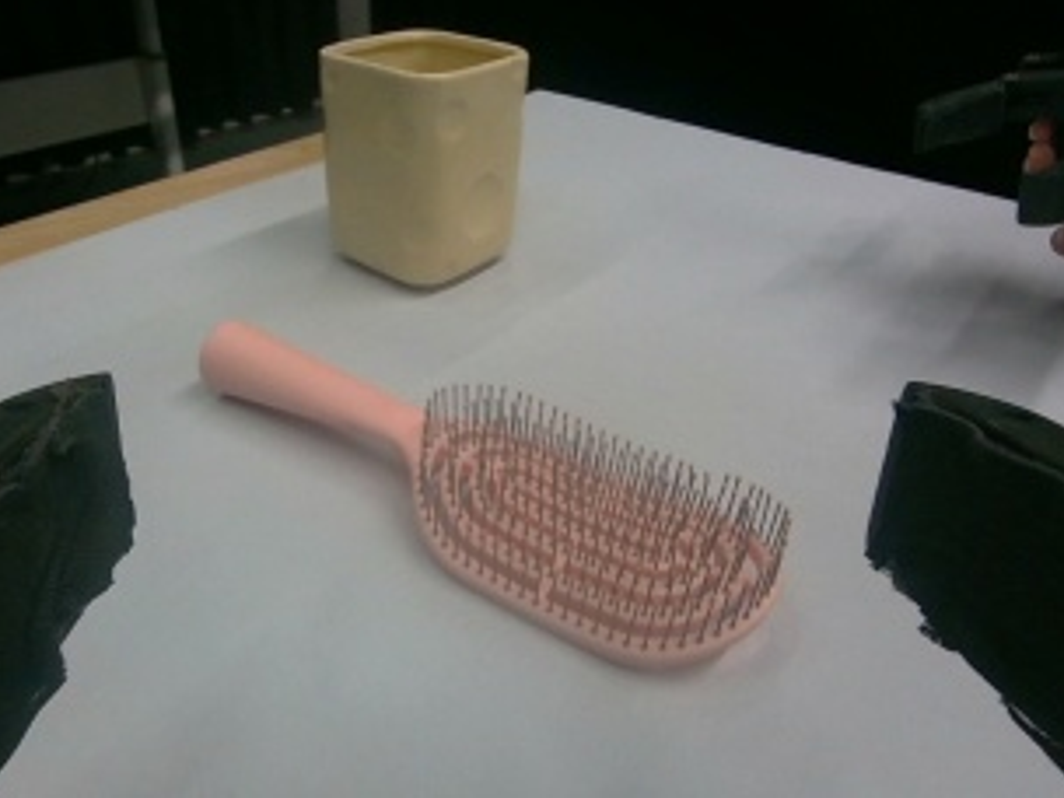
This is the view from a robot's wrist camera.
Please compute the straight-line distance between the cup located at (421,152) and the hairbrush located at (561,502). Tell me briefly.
The cup and the hairbrush are 178 mm apart.
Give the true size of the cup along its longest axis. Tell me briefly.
Lengthwise, the cup comes in at around 142 mm.
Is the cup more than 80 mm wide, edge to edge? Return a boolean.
true
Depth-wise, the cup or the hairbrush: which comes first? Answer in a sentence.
The nearer to the camera, of the cup and the hairbrush, is the hairbrush.
